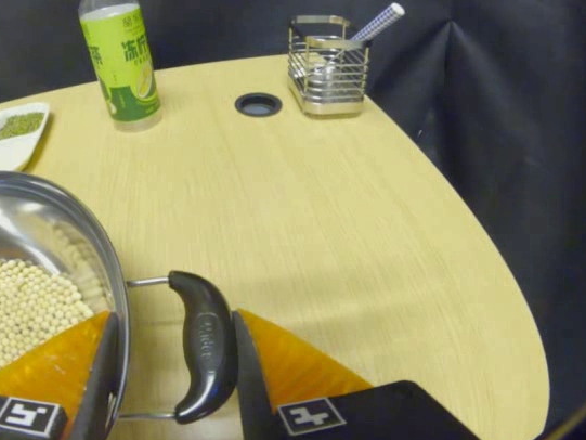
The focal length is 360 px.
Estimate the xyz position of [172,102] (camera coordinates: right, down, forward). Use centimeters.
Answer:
(-14.3, -16.6, 38.9)

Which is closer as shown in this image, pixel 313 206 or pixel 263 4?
pixel 313 206

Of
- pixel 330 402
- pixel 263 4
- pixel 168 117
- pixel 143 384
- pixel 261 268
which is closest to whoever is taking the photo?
pixel 330 402

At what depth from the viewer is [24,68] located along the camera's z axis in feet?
1.411

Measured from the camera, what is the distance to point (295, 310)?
225mm

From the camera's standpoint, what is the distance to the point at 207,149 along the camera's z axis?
0.330 meters

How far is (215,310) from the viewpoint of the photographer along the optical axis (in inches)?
5.10

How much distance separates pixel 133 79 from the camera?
0.296 m

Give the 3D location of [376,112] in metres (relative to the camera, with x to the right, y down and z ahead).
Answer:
(0.109, -0.140, 0.399)

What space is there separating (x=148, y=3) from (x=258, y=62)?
0.753 feet

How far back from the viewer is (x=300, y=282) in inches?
9.45

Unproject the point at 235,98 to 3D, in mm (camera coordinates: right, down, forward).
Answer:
(-64, -169, 401)

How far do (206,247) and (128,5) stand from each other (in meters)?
0.262

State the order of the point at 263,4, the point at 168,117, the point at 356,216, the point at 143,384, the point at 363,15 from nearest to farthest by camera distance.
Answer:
the point at 143,384 → the point at 356,216 → the point at 168,117 → the point at 263,4 → the point at 363,15

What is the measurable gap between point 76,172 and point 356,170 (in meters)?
0.275

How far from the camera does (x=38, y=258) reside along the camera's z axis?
0.185 meters

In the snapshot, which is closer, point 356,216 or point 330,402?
point 330,402

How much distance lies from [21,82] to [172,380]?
2.094 ft

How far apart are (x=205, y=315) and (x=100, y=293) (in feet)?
0.270

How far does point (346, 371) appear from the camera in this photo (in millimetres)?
102

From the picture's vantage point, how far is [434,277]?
0.822ft

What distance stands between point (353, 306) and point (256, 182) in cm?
14.6
